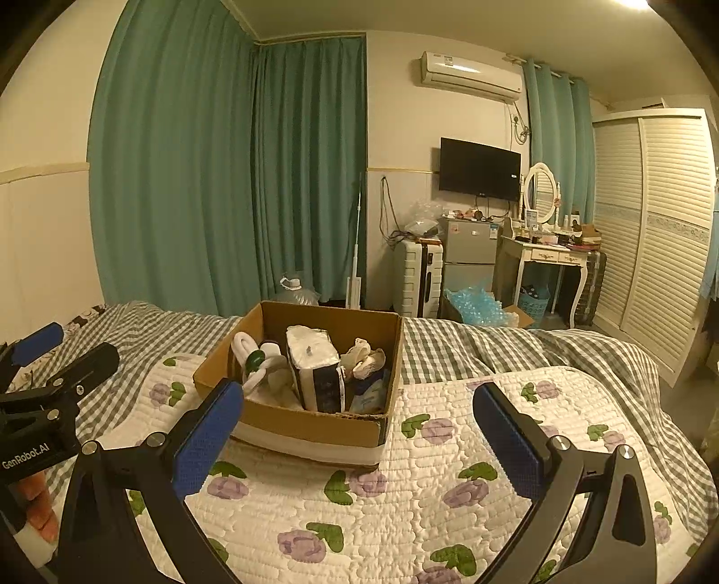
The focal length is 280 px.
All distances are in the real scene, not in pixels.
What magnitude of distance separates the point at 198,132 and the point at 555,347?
1775 mm

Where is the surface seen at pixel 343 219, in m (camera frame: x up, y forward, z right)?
(0.658, 2.161, -0.120)

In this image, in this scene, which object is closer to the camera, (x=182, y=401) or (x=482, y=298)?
(x=182, y=401)

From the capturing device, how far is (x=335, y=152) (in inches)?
77.77

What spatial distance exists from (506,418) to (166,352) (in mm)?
549

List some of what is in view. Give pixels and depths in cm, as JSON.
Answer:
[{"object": "crumpled cream cloth", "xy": [362, 357], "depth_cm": 37.4}, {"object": "dressing table", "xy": [548, 261], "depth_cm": 174.3}, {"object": "white suitcase", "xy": [420, 279], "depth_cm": 183.0}, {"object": "grey checked blanket", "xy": [517, 346], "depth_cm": 50.6}, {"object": "small fridge", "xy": [468, 256], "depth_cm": 179.4}, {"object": "brown cardboard box", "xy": [315, 427], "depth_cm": 24.4}]

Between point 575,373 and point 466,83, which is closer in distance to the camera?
point 575,373

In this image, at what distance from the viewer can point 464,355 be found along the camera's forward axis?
1.583ft

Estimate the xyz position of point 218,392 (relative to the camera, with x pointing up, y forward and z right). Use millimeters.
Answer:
(-33, 87, -50)

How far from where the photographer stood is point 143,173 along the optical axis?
2.632 ft

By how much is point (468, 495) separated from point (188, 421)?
28.2 centimetres

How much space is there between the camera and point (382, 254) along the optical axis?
220.1 cm

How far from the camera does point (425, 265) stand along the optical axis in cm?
179.1

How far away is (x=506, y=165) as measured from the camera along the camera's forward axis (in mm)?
1835

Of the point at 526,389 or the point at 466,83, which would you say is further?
the point at 466,83

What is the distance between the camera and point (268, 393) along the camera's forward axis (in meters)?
0.307

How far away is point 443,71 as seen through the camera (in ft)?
4.931

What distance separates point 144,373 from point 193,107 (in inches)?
55.87
